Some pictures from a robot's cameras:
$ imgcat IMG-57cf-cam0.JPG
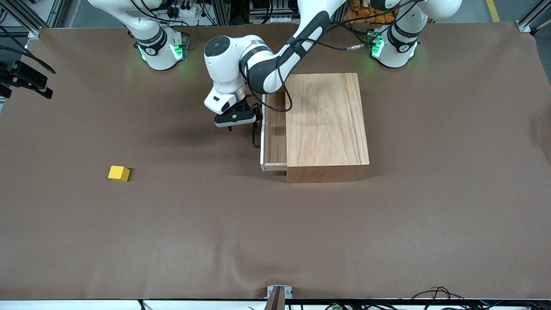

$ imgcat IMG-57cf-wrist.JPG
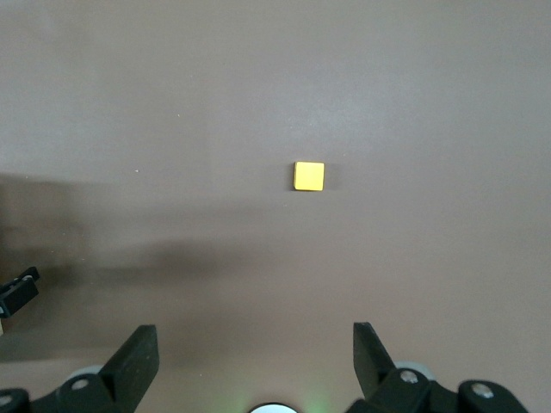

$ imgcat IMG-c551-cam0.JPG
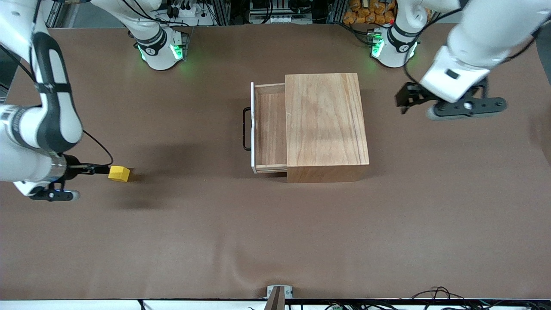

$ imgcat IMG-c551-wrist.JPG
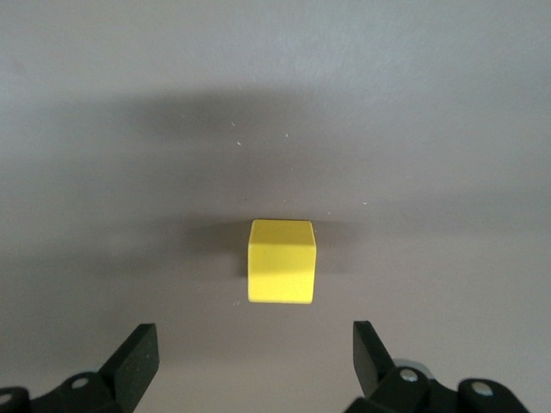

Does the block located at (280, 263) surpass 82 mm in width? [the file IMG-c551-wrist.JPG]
nope
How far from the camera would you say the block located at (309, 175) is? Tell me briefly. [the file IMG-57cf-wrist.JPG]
614 mm.
